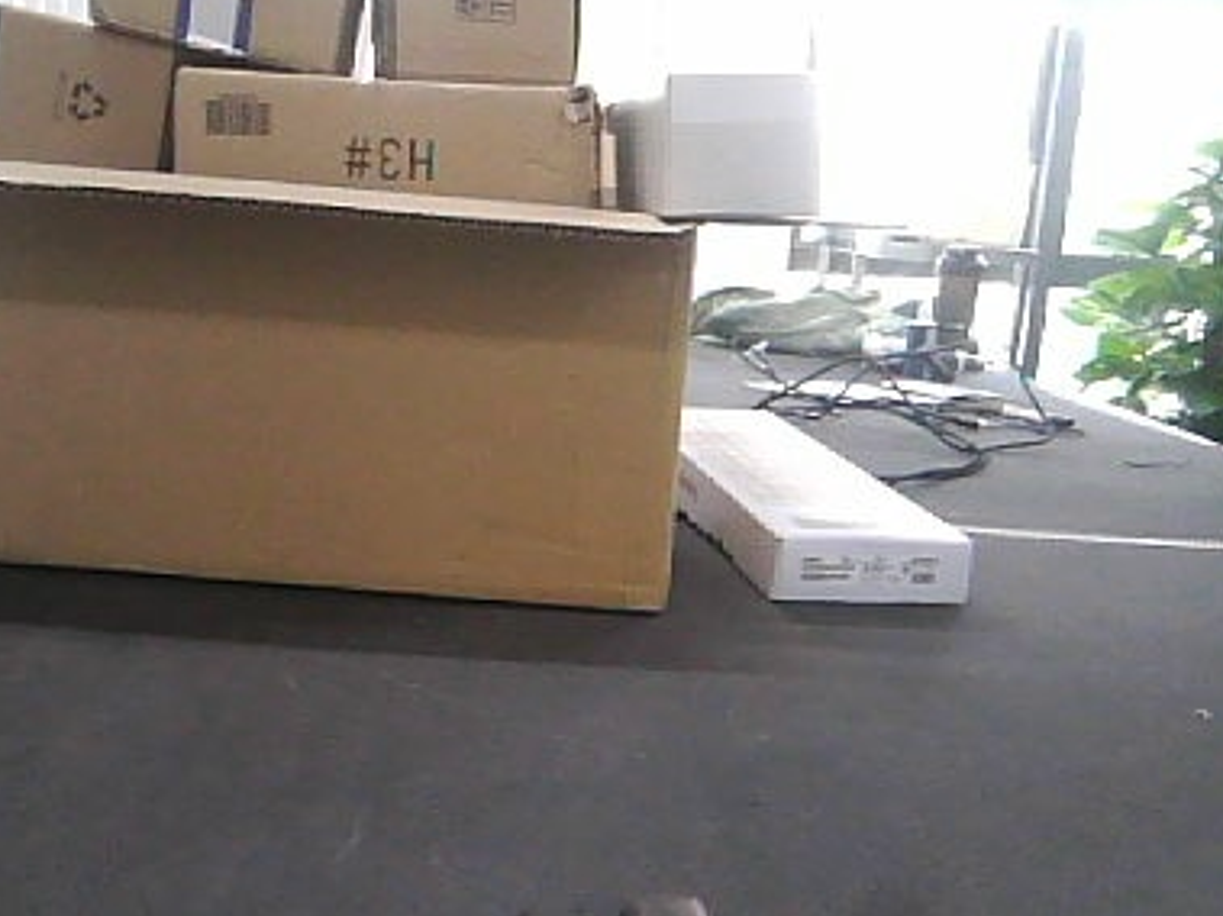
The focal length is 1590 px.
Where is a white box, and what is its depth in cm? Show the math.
Pixel: (721, 149)
Opposite edges: (713, 75), (713, 217)
Apparent size = 217 − 75 = 142 px
Physical size ≈ 7.3 cm
Depth = focal length × physical size ÷ apparent size = 1590 × 7.3 ÷ 142 = 81.7 cm
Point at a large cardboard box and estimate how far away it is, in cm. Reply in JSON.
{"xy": [246, 378], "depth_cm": 94.6}
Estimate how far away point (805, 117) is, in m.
0.867
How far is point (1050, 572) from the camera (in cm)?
119.4
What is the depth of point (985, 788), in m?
0.741
